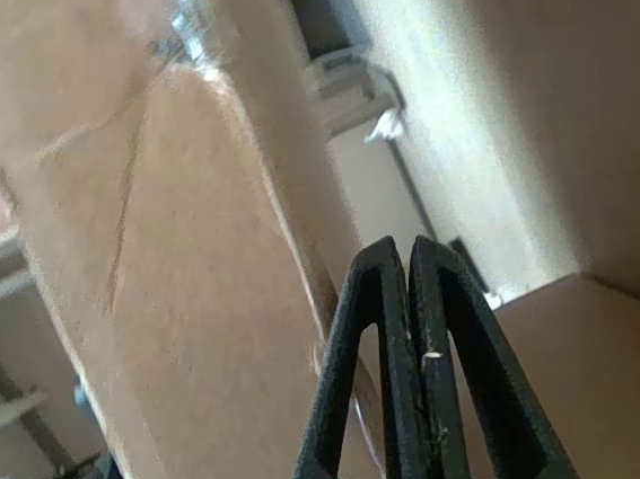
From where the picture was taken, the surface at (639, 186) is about 34 cm away.
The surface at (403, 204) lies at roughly 117 cm from the camera.
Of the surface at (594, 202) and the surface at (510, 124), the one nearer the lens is the surface at (594, 202).
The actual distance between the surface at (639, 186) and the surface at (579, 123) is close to 6 cm.
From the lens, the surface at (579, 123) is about 38 cm away.
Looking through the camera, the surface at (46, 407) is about 121 cm away.
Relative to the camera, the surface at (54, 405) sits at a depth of 121 cm.
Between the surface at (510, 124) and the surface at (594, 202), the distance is 12 cm.
